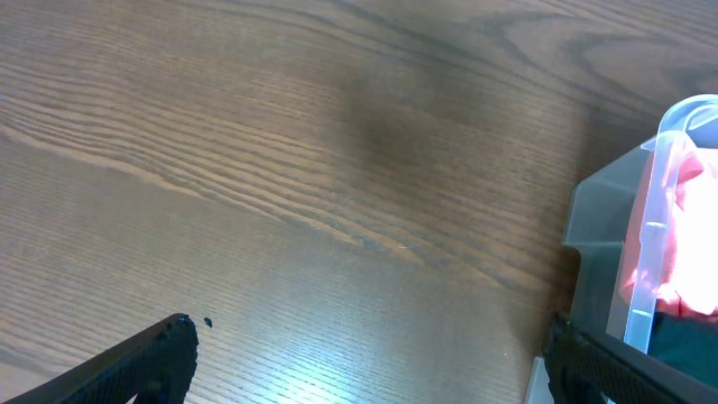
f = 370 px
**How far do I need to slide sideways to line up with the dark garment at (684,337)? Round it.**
17 cm to the right

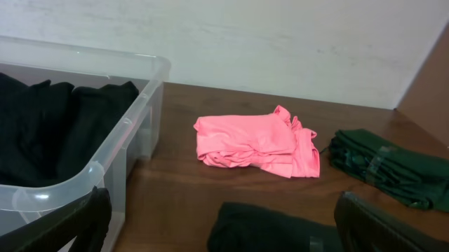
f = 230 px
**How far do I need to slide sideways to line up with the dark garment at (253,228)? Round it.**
3 cm to the right

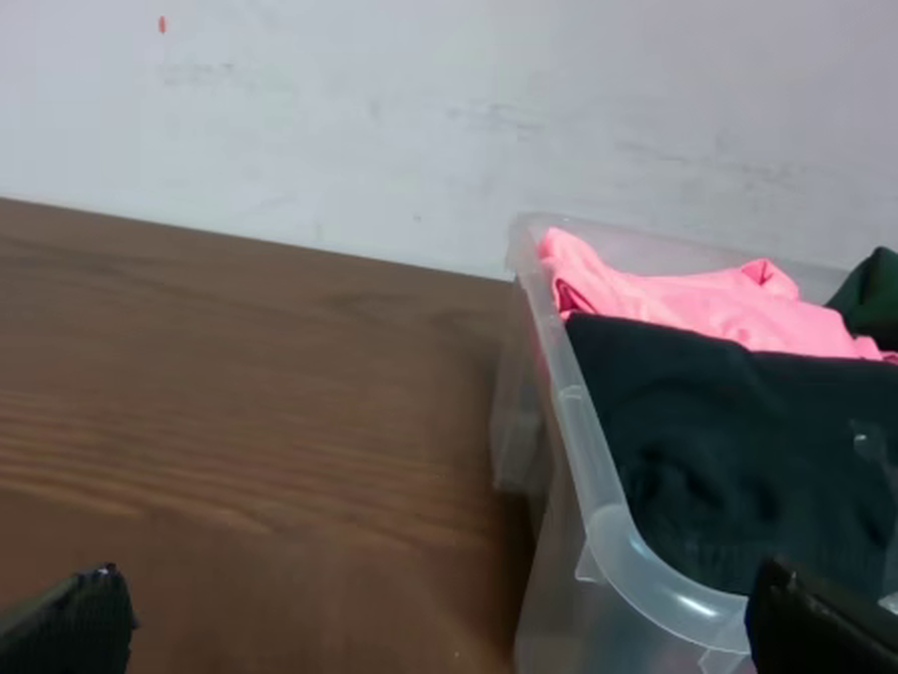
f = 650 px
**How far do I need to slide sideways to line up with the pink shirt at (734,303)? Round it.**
15 cm to the right

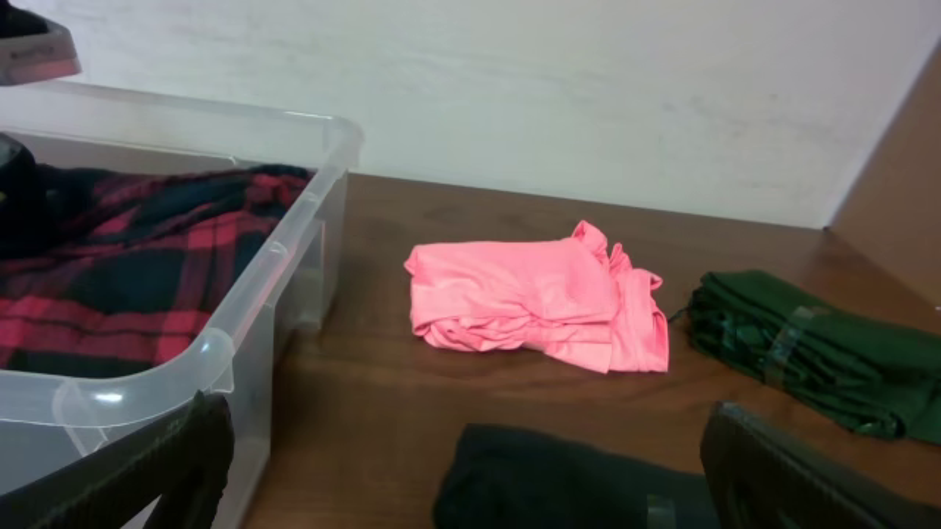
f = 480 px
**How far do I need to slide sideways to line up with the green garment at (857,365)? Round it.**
27 cm to the right

